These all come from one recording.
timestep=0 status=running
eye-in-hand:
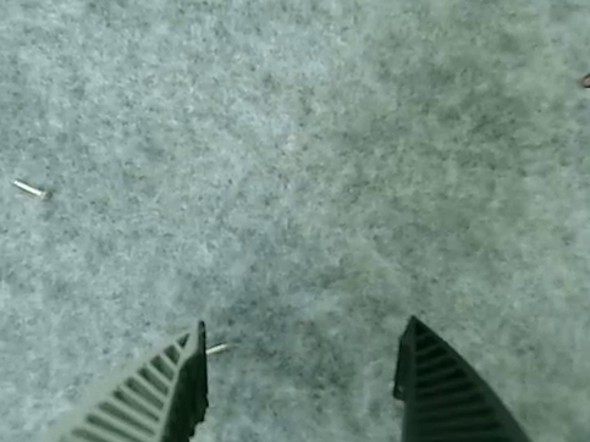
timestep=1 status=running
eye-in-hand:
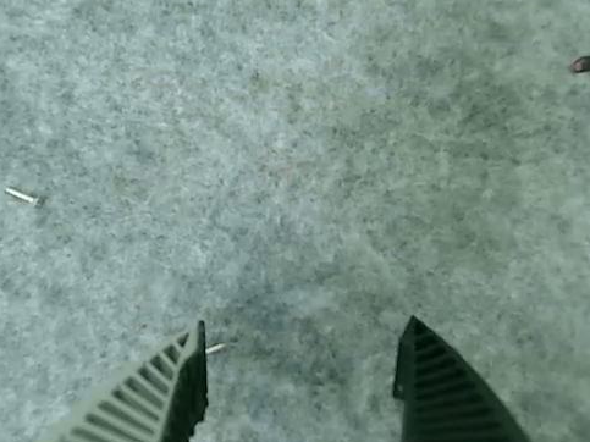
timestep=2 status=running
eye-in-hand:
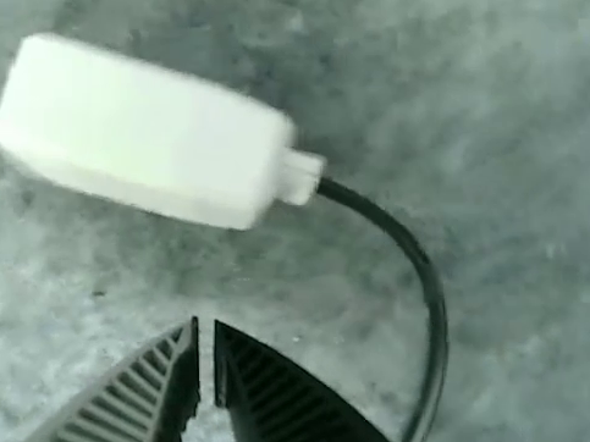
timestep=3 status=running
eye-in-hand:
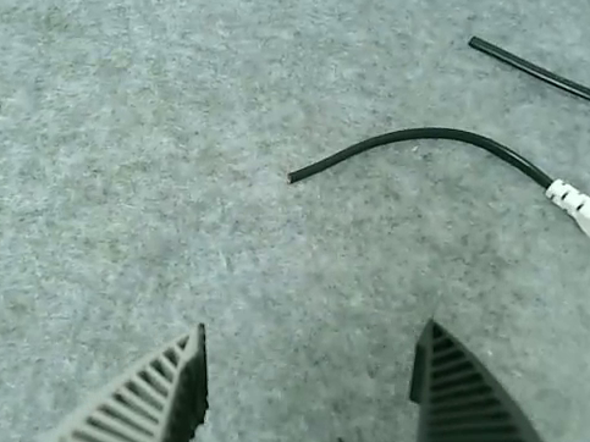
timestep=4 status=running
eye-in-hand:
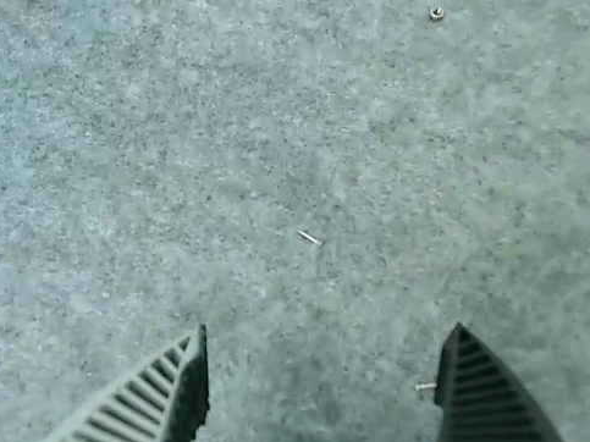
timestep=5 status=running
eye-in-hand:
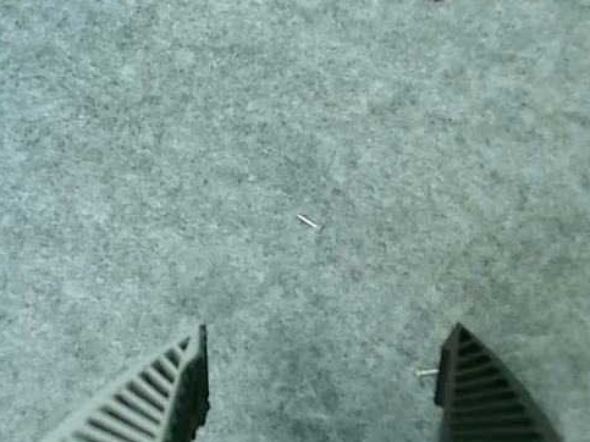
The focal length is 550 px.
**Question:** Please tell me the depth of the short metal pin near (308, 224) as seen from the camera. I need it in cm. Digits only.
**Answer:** 16.1

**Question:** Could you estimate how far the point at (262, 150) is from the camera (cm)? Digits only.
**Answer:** 16.2

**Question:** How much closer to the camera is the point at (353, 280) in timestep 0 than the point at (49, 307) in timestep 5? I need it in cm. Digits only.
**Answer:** 2.3

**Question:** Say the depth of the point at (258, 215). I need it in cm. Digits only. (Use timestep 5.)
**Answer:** 15.7

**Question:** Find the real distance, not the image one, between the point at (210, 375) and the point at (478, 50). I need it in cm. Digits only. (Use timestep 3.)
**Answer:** 16.1

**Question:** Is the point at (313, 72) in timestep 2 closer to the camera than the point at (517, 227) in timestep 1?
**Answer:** yes

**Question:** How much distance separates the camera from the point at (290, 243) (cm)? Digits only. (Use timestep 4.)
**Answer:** 15.9

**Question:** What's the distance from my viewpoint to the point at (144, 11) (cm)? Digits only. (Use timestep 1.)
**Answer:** 12.3

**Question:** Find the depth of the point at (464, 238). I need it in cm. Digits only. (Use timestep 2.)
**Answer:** 12.1

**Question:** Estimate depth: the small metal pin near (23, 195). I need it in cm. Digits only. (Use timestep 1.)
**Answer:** 12.1

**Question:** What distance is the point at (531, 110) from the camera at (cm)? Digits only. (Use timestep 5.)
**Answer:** 17.2

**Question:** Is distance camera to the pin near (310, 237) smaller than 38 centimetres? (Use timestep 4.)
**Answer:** yes

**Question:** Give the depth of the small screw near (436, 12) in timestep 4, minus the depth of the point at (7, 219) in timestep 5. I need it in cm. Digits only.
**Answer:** 2.7

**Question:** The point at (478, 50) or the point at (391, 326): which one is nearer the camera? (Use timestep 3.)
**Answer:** point at (391, 326)

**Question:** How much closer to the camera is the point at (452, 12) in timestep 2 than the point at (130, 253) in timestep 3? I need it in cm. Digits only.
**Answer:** 8.1

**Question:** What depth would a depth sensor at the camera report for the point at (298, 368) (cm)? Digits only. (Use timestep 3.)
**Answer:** 18.0

